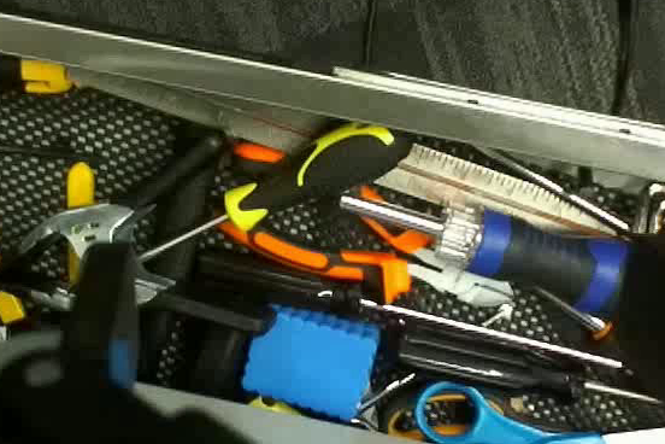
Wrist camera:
- If the gripper were directly over the yellow-and-black screwdriver seen at column 357, row 151 but should be over the handle seen at column 560, row 263, which way should it shift to correct the error, left or right?
- Right.
- If the handle seen at column 560, row 263 gets towed away from the middle of the image, which side goes first, right or left?
- Right.
